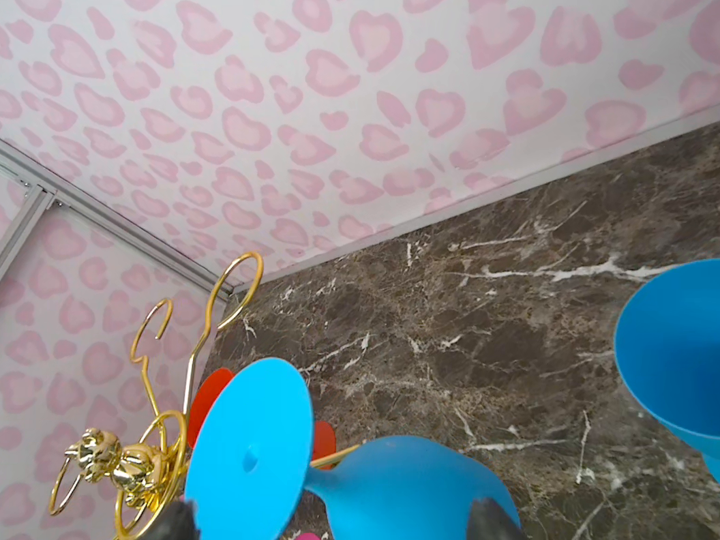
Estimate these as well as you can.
20 inches — is the point at (121, 261) closer than that to the camera? Answer: no
17 inches — is the point at (474, 223) closer than that to the camera? Answer: no
30 inches — is the point at (476, 258) closer than that to the camera? Answer: yes
40 inches — is the point at (172, 192) closer than that to the camera? Answer: yes
18 inches — is the point at (128, 536) closer than that to the camera? Answer: yes
